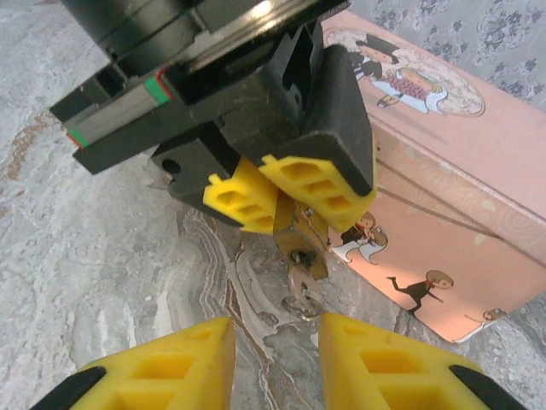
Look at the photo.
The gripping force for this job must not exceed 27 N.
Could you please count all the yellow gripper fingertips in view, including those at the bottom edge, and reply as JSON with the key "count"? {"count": 4}
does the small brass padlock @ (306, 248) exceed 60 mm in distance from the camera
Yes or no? yes
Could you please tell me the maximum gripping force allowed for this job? The maximum gripping force allowed is 27 N.
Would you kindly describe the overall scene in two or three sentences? A black gripper with yellow fingertips holds a small brass-coloured object above a grey, marble-patterned surface. Beside it is a pink box decorated with cartoon figures. The camera's own yellow fingertips appear along the bottom edge.
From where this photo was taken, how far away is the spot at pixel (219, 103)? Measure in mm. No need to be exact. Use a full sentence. The camera depth at the spot at pixel (219, 103) is 76 mm.
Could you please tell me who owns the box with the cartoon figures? Sorry, the photo can't show that.
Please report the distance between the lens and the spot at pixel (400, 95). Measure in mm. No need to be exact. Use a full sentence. The camera's distance to the spot at pixel (400, 95) comes out to 176 mm.
